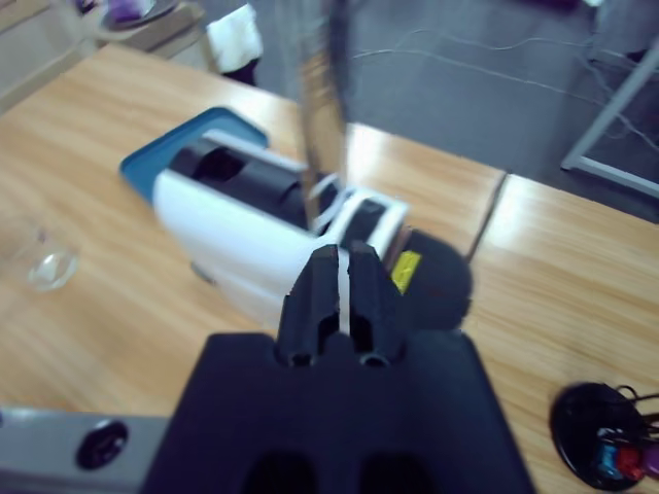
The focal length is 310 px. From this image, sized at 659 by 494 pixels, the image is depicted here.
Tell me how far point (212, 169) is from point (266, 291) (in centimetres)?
10.7

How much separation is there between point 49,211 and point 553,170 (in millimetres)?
1907

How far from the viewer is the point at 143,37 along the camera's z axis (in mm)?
1041

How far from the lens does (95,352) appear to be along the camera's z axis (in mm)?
381

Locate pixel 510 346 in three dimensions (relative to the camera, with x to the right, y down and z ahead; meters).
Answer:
(0.216, 0.106, 0.383)

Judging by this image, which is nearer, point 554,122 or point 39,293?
point 39,293

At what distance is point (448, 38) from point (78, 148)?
97.69 inches

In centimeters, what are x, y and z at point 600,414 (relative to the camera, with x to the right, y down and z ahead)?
(29.1, 16.9, 33.1)

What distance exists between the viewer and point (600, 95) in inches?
72.26

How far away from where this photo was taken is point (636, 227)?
1.529 ft

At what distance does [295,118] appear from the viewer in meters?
0.598

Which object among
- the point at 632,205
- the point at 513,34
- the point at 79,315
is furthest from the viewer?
the point at 513,34

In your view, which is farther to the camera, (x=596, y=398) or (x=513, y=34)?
(x=513, y=34)

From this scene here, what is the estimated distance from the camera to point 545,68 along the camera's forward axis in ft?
6.509

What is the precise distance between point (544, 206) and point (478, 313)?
23.1cm

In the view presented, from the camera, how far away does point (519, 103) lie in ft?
5.900

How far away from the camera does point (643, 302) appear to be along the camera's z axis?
1.339 ft

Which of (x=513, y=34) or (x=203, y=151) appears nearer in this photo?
(x=203, y=151)

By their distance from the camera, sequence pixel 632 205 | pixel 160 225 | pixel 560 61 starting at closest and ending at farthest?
1. pixel 160 225
2. pixel 632 205
3. pixel 560 61

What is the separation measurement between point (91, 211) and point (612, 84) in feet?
9.121

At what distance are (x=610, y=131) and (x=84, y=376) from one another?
2.383 metres

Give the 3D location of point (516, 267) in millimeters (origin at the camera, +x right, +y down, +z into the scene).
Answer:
(255, 8, 436)

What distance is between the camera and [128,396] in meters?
0.357
